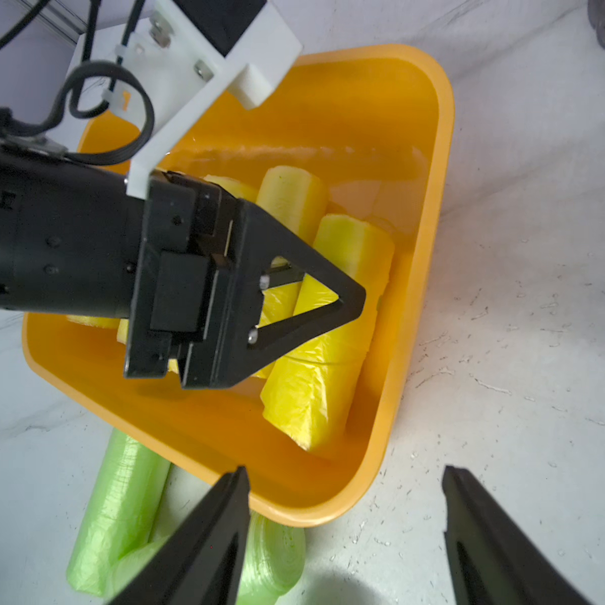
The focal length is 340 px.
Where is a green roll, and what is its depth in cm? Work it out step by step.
Pixel: (127, 492)
Edges: (87, 506), (151, 528)
Size in pixels = √((151 - 87)² + (528 - 506)²) = 68 px
Real size ≈ 5.0 cm
Depth = focal length · real size / size in pixels = 340 · 5.0 / 68 = 25.0 cm
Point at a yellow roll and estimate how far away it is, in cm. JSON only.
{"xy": [308, 389], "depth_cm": 19.7}
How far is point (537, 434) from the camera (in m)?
0.19
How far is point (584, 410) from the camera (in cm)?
18.4
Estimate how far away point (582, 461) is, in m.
0.18
